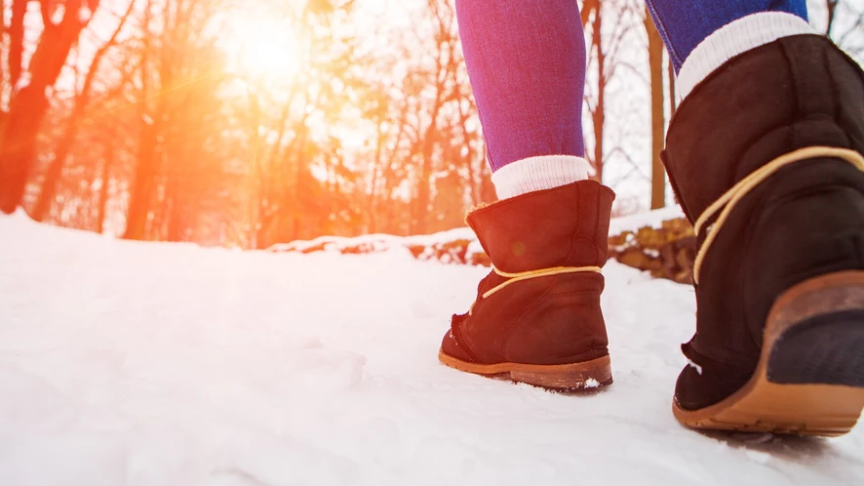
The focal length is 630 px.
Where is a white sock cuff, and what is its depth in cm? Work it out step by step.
Pixel: (735, 45)
Edge pixels: (676, 75), (795, 15)
Span in pixels = √((795 - 676)² + (75 - 15)²) = 133 px
Actual span ≈ 8.6 cm
Depth = focal length · actual span / span in pixels = 630 · 8.6 / 133 = 40.7 cm
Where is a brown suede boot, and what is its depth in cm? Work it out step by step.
Pixel: (539, 291)
Edge pixels: (518, 381), (564, 186)
Span in pixels = √((564 - 518)² + (381 - 186)²) = 200 px
Actual span ≈ 17.1 cm
Depth = focal length · actual span / span in pixels = 630 · 17.1 / 200 = 53.9 cm
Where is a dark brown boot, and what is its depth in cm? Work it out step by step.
Pixel: (787, 245)
Edge pixels: (775, 42), (799, 431)
Span in pixels = √((799 - 775)² + (431 - 42)²) = 390 px
Actual span ≈ 22.5 cm
Depth = focal length · actual span / span in pixels = 630 · 22.5 / 390 = 36.3 cm
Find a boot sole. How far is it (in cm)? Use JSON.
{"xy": [823, 357], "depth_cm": 31.3}
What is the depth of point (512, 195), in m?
0.549
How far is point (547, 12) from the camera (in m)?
0.537
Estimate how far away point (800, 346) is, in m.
0.315
